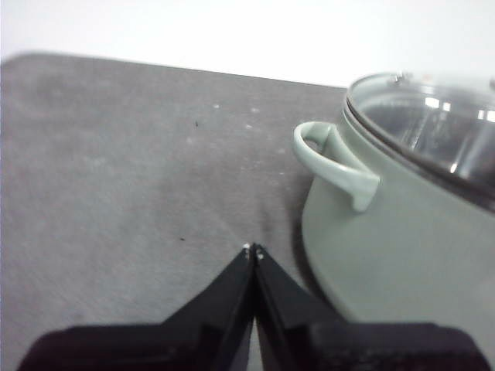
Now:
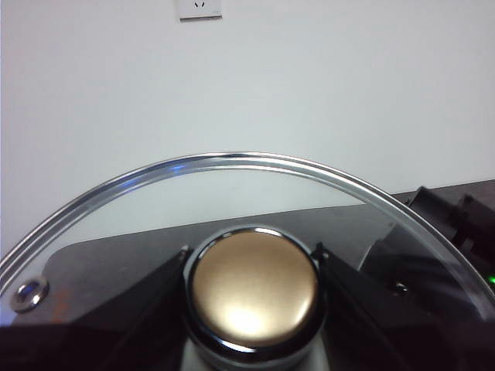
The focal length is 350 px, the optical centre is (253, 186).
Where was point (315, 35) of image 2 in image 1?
out of view
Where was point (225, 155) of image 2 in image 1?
moved
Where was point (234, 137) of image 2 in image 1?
out of view
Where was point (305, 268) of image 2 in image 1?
moved
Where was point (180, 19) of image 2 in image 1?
out of view
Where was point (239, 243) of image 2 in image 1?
moved
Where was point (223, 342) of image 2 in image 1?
moved
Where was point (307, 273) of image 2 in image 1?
moved
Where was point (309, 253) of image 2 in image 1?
on the gripper
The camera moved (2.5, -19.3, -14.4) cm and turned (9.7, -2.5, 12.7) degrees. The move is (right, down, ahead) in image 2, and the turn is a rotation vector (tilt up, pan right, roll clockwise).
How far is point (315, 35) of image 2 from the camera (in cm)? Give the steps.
Same point in image 1: out of view, so can't triangulate
Depth ≈ 80.6 cm
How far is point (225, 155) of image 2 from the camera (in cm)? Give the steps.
Same point in image 1: it moved, so can't triangulate
Depth ≈ 23.0 cm
